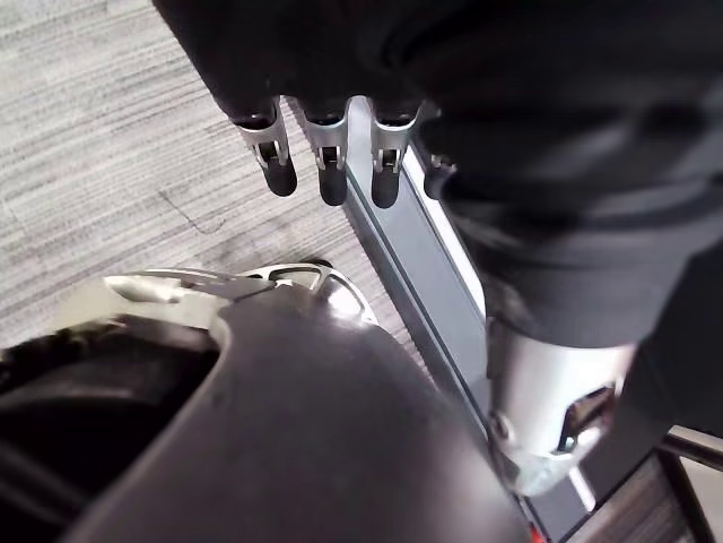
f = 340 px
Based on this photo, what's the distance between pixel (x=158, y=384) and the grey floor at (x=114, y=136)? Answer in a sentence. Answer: I get 0.621 meters.
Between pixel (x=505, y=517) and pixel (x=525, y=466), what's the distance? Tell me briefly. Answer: 0.014 meters or so.
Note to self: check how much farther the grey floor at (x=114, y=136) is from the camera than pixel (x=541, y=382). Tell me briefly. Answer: Looks like 0.464 meters.
